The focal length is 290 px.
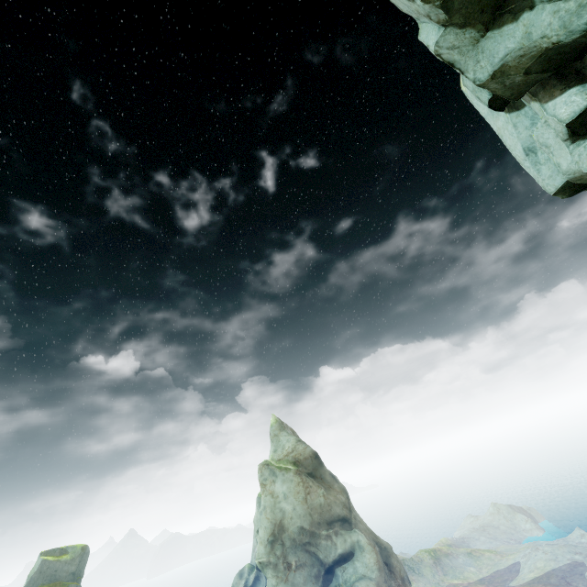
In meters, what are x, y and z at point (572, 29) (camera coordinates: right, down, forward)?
(4.25, -4.01, 4.46)

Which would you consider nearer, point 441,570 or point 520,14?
point 520,14

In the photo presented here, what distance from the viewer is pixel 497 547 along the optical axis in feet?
208

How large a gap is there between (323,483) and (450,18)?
46.9m

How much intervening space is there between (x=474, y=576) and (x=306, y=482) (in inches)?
1607

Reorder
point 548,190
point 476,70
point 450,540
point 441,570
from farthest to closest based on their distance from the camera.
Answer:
point 450,540 → point 441,570 → point 548,190 → point 476,70

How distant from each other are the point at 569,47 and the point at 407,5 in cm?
290

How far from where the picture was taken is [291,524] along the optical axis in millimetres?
35812

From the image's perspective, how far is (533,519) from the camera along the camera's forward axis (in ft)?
244

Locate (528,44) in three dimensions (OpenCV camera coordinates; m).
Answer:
(3.98, -4.21, 4.96)

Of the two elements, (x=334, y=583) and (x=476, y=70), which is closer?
(x=476, y=70)

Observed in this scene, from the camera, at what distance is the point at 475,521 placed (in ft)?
262

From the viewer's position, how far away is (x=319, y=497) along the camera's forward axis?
3775 cm

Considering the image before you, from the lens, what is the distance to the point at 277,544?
34969 mm

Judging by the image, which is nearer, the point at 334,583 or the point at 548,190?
the point at 548,190

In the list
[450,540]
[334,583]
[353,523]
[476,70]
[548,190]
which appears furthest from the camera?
[450,540]

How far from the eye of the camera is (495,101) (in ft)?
23.5

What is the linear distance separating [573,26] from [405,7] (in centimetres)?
300

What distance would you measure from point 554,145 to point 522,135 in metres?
1.34

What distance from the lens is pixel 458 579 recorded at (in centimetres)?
5184

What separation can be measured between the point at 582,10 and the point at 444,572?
78.1 meters

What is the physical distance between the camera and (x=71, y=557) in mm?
45500

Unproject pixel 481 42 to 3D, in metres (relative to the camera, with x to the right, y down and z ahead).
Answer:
(3.47, -4.64, 5.43)
